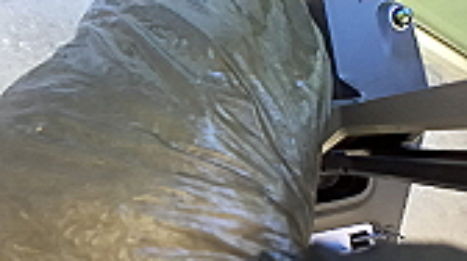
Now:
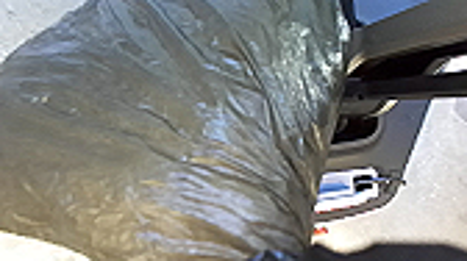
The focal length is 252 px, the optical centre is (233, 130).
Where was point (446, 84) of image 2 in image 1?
[421, 172]
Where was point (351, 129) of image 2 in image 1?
[343, 183]
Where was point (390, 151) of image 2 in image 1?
[384, 204]
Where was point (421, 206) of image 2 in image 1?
hidden
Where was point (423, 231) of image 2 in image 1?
out of view
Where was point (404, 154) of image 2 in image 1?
[398, 206]
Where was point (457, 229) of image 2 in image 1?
out of view
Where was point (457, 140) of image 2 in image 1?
hidden
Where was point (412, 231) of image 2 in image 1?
out of view
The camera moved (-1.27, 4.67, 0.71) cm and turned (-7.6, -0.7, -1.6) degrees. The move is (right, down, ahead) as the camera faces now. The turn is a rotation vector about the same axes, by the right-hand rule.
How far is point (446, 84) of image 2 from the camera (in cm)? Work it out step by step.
Same point in image 1: (421, 172)
Lens distortion: small
Corrected for the turn = (421, 172) rotated by (7.6, 0.7, 1.6) degrees = (422, 144)
Shift in y = 144 - 84 = 60 px
Pixels from centre = 144 - 130 = 14 px
Depth = (focal length * move down - pixels from centre * move ahead) / shift = (252 * 4.67 - 14 * 0.71) / 60 = (1176.84 - 9.94) / 60 = 1166.9 / 60 = 19.4 cm
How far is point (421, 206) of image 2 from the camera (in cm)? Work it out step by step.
Same point in image 1: hidden, so can't triangulate
Depth: about 104.8 cm
